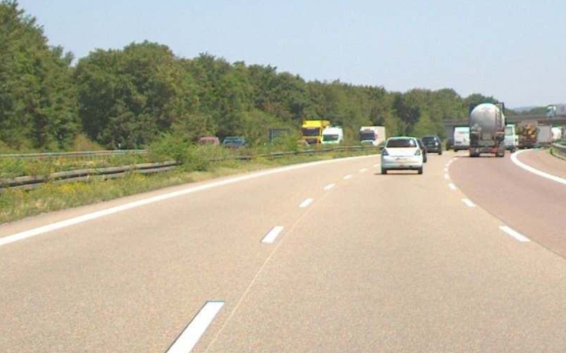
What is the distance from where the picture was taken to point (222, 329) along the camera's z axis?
19416 millimetres

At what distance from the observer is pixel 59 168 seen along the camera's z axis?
56197 mm

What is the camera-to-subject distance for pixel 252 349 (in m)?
17.7

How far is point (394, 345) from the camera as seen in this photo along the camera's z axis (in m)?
18.0

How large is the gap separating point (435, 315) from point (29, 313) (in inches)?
140

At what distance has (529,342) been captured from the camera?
718 inches

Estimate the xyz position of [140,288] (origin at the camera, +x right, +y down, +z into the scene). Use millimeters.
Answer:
(-1443, 1131, 24863)

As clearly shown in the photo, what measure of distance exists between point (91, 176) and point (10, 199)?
13.7 metres

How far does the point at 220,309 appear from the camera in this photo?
2132 cm

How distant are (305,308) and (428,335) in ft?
9.80

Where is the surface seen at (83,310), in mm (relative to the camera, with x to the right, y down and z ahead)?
(-1743, 1171, 21372)

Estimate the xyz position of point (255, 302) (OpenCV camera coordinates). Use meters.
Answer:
(-0.25, 1.16, 22.52)

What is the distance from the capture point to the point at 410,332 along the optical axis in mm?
19213

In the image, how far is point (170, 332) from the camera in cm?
1916

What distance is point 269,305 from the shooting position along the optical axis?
22.3m

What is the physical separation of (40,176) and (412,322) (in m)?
34.6
